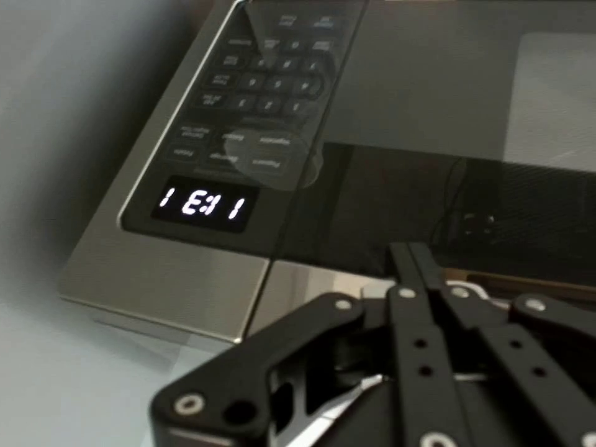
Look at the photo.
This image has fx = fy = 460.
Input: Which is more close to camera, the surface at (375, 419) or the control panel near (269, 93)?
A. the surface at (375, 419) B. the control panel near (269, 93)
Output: A. the surface at (375, 419)
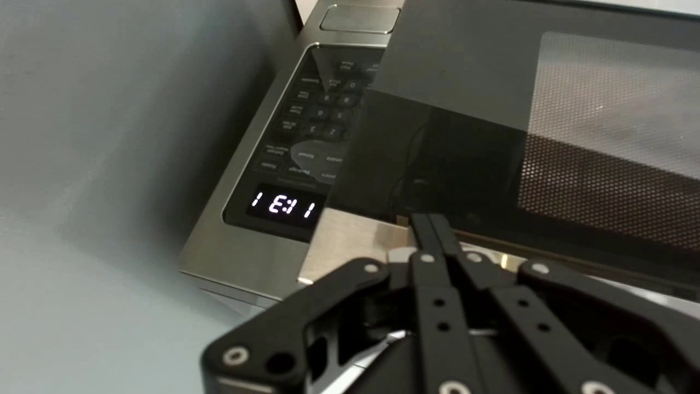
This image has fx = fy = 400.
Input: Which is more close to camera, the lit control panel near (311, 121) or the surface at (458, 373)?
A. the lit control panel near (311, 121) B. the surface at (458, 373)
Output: B. the surface at (458, 373)
